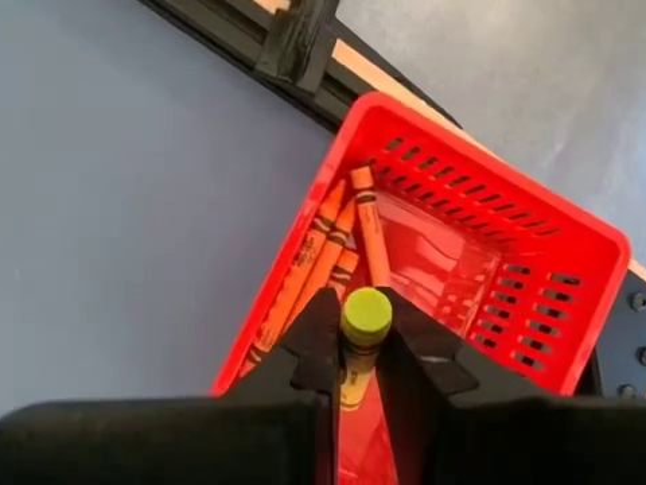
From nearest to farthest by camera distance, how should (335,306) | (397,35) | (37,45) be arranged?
(335,306) < (37,45) < (397,35)

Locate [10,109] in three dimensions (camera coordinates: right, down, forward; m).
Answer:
(-0.119, -0.051, 0.164)

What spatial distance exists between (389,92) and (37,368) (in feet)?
0.591

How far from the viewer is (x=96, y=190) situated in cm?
17.2

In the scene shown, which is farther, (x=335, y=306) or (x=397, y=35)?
(x=397, y=35)

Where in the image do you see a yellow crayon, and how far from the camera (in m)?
[362, 330], 0.084 m

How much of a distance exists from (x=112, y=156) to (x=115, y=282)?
50mm

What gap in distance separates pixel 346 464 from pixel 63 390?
124 millimetres

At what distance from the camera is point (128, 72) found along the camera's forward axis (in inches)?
6.79

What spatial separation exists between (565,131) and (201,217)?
125.3 centimetres

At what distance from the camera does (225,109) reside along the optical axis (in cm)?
18.2

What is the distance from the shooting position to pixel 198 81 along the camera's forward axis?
17.9cm

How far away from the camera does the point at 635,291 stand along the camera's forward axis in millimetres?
207

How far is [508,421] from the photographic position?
45 millimetres

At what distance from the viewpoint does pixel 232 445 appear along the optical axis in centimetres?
3.5

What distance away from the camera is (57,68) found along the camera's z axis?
0.167 m

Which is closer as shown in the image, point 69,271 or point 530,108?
point 69,271

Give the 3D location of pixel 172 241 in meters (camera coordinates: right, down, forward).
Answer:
(-0.062, 0.000, 0.179)
